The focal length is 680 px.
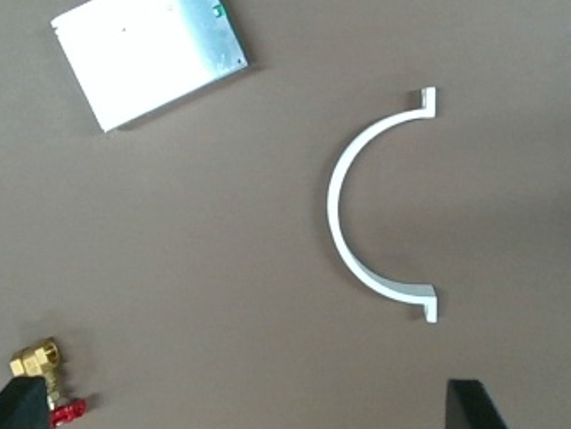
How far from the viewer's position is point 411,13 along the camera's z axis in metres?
0.562

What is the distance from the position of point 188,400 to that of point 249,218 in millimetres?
176

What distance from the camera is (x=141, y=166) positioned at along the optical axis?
588 mm

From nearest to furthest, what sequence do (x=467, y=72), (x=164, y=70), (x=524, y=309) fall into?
(x=164, y=70) < (x=467, y=72) < (x=524, y=309)

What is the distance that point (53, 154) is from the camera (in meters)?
0.586

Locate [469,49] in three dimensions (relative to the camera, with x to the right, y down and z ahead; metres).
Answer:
(0.157, -0.141, 0.567)

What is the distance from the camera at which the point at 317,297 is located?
607 mm

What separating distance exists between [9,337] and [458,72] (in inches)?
18.17

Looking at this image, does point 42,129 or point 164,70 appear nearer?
point 164,70

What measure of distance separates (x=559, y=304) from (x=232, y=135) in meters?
0.327

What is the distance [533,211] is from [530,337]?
0.373 ft

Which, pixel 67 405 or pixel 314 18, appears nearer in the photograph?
pixel 314 18

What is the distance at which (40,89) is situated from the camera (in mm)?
576

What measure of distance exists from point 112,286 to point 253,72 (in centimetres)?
22.7

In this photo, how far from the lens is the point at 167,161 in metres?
0.587

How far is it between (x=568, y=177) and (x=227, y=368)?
1.136 ft

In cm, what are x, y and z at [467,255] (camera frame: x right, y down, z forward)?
(16.0, 3.5, 59.9)

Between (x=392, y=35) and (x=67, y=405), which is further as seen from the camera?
(x=67, y=405)

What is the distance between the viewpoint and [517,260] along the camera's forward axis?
599mm

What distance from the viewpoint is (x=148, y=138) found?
58.3 centimetres

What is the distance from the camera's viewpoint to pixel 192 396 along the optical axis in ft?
2.049

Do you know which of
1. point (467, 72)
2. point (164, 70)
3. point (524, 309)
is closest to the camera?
point (164, 70)

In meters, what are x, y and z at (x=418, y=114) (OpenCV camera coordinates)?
(0.110, -0.083, 0.552)
